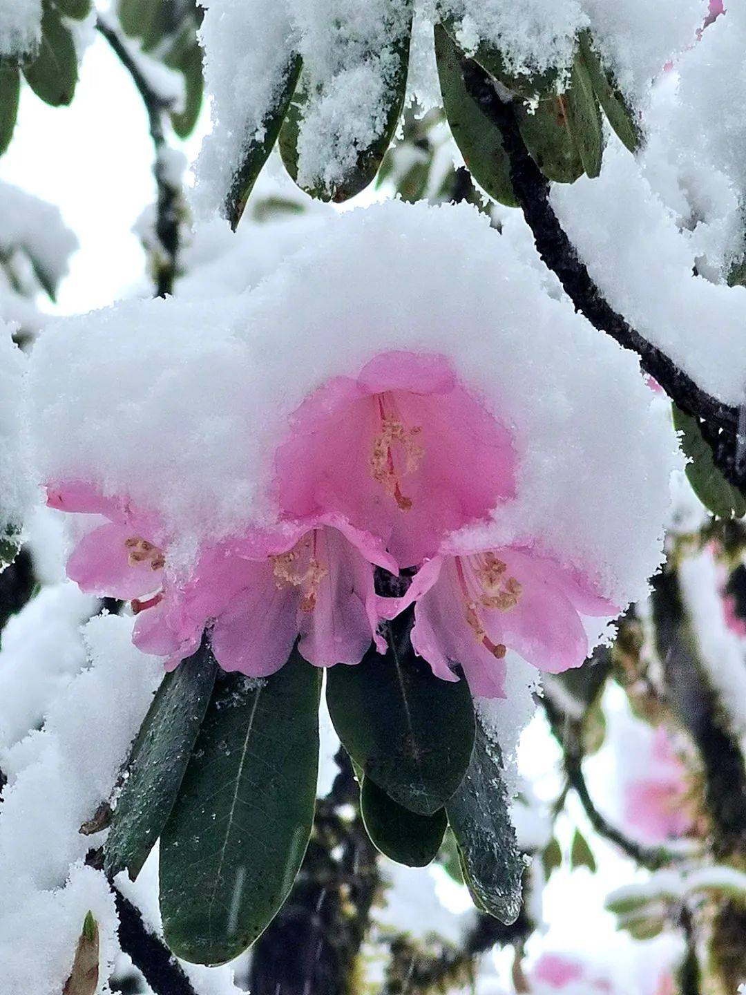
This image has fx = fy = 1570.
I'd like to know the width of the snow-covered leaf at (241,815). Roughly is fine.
I'd estimate 35 mm.
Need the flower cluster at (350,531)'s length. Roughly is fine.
Roughly 132 mm at its longest.
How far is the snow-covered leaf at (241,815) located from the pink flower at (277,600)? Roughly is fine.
Approximately 57 mm.
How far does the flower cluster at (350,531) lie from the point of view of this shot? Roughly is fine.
The flower cluster at (350,531) sits about 380 mm away.
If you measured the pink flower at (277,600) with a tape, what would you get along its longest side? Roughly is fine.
Somewhere around 71 mm.
